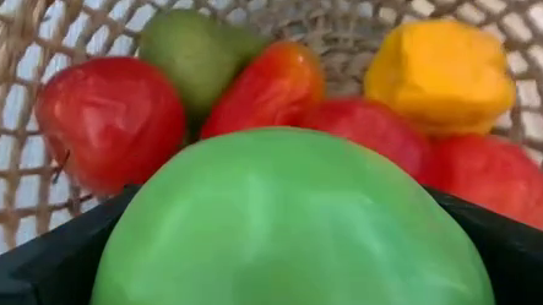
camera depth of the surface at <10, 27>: 170 mm
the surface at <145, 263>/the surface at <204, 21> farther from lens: the surface at <204, 21>
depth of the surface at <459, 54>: 225 mm
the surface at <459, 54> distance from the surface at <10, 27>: 230 mm
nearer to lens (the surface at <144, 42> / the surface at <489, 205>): the surface at <489, 205>
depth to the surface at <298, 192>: 64 mm
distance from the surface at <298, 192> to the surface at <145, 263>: 26 mm
